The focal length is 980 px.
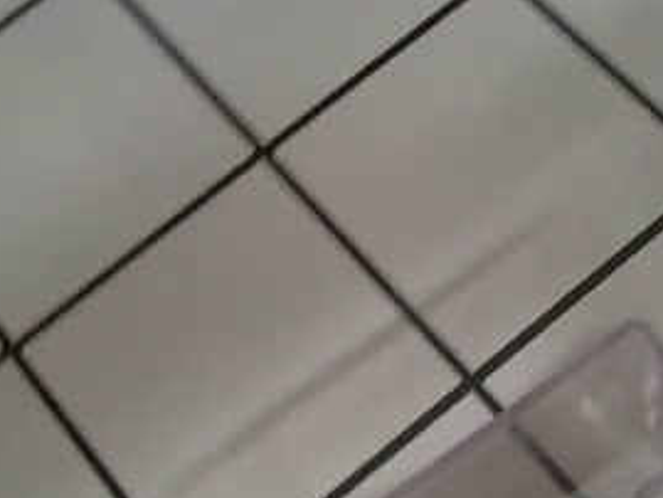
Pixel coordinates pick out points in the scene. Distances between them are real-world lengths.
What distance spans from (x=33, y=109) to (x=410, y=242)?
0.444ft

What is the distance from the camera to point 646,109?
0.306m

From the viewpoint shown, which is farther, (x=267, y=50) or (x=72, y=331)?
(x=267, y=50)

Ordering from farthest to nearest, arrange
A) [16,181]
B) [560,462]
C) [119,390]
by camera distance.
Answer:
1. [16,181]
2. [119,390]
3. [560,462]

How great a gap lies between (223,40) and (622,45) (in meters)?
0.130

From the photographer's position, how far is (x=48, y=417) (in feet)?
0.960

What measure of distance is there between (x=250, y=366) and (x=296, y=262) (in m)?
0.035

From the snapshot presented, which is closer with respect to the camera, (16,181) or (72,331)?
(72,331)

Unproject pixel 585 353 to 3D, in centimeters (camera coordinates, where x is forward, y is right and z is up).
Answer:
(27.8, 7.3, -3.0)

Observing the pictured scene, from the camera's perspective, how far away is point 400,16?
1.084 ft

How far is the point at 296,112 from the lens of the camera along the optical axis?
32.2 centimetres

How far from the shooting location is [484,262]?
0.293m

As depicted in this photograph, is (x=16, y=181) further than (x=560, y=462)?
Yes

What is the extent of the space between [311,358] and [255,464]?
0.035 metres

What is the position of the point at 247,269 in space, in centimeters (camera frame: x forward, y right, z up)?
(30.3, -2.6, -0.7)

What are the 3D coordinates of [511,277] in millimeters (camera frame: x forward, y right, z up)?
(290, 54, -9)

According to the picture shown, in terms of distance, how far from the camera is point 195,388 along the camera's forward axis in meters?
0.290

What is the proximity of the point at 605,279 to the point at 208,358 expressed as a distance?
4.73 inches

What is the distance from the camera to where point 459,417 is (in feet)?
0.904

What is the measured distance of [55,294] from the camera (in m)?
0.308

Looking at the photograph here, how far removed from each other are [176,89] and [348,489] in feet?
0.473

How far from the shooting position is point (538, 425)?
27.2 centimetres

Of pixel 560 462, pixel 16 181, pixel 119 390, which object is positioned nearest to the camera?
pixel 560 462
